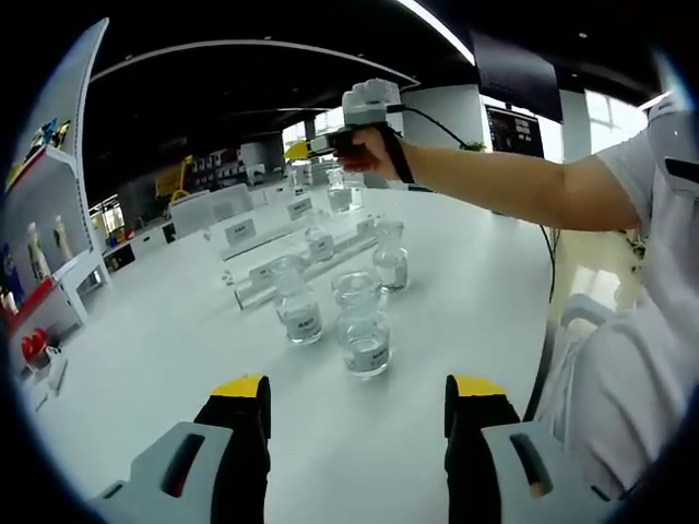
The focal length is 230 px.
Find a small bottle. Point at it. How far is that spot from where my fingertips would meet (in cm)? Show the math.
Where the fingertips would meet: at (353, 354), depth: about 12.4 cm
Small bottle: at (389, 255), depth: about 29.1 cm
Ahead = object depth - fingertip depth = 29.1 - 12.4 = 16.7 cm
Right of the fingertips: about 4.3 cm
Down from the fingertips: about -6.3 cm
Total distance = sqrt(ahead^2 + right^2 + down^2) = sqrt(16.7^2 + 4.3^2 + (-6.3)^2) = 18.4 cm
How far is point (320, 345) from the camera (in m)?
0.24
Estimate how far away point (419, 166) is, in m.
0.30
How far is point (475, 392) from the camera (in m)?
0.08
